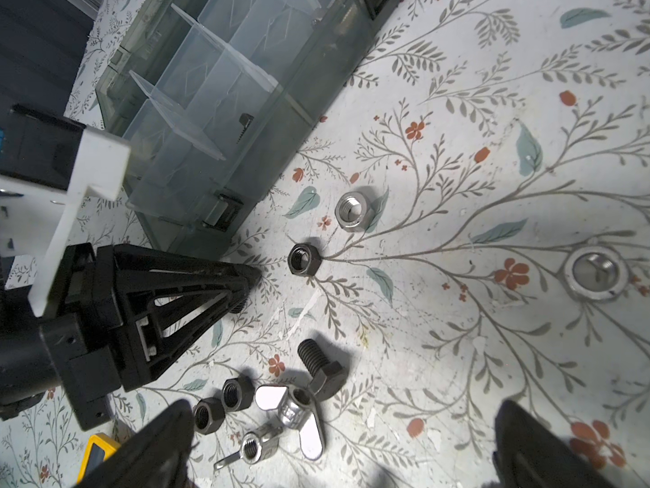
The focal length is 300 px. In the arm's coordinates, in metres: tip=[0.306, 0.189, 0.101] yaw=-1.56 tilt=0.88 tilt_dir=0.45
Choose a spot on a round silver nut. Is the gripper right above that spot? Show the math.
Round silver nut: pixel (353, 211)
Where the gripper would land: (415, 384)
Error right in the image ≈ -0.035 m
Error up in the image ≈ 0.104 m
Image right, in the arm's axes = (cos(yaw), sin(yaw)) = (cos(-1.56), sin(-1.56)) = (0.011, -1.000)
Image up, in the arm's axes = (-sin(yaw), cos(yaw)) = (1.000, 0.011)
Move = error right * image right + error up * image up = -0.035 * (0.011, -1.000) + 0.104 * (1.000, 0.011) = (0.104, 0.036) m
Goal = tip + move = (0.306, 0.189) + (0.104, 0.036) = (0.410, 0.225) m
Length of the move = sqrt(0.104^2 + 0.036^2) = 0.110 m
Lined up (within 0.02 m)? 0.110 >= 0.02, so no
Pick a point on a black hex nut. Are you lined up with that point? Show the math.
Black hex nut: pixel (304, 258)
Where the gripper would land: (415, 384)
Error right in the image ≈ -0.076 m
Error up in the image ≈ 0.078 m
Image right, in the arm's axes = (cos(yaw), sin(yaw)) = (cos(-1.56), sin(-1.56)) = (0.011, -1.000)
Image up, in the arm's axes = (-sin(yaw), cos(yaw)) = (1.000, 0.011)
Move = error right * image right + error up * image up = -0.076 * (0.011, -1.000) + 0.078 * (1.000, 0.011) = (0.077, 0.077) m
Goal = tip + move = (0.306, 0.189) + (0.077, 0.077) = (0.383, 0.266) m
Length of the move = sqrt(0.077^2 + 0.077^2) = 0.109 m
Lined up (within 0.02 m)? 0.109 >= 0.02, so no
